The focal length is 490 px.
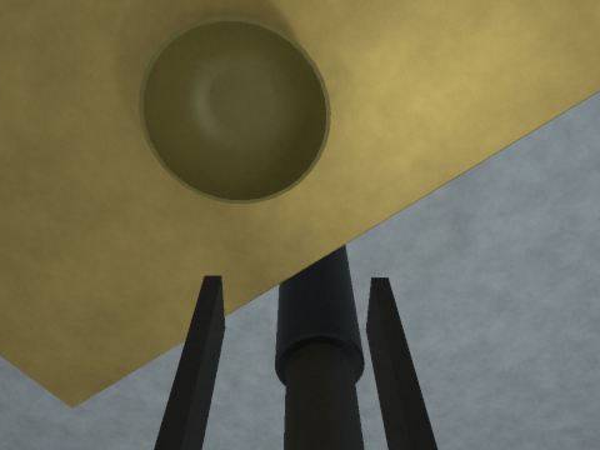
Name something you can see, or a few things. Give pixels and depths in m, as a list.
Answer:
- bowl (234,109): 0.378 m

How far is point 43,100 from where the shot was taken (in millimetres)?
378

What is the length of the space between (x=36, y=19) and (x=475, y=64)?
12.59 inches

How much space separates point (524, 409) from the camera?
1.536 meters

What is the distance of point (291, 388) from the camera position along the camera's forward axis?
441 millimetres

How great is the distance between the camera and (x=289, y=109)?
0.375 metres

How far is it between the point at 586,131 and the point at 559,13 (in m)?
0.879

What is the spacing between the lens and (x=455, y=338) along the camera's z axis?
4.569 feet

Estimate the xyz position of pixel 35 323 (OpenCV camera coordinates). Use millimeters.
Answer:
(-261, 97, 486)

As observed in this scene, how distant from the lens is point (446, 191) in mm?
1170

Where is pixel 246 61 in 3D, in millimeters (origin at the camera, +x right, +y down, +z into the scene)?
(-39, -120, 361)

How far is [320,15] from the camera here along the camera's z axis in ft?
1.147

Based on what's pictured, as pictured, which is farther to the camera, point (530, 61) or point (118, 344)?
point (118, 344)

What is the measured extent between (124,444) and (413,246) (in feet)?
3.761

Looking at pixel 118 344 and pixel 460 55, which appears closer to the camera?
pixel 460 55

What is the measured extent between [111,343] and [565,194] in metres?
1.083

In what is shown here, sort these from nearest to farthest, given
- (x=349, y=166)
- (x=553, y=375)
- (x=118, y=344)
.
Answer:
(x=349, y=166) < (x=118, y=344) < (x=553, y=375)

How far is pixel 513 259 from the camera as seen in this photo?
126.4 centimetres
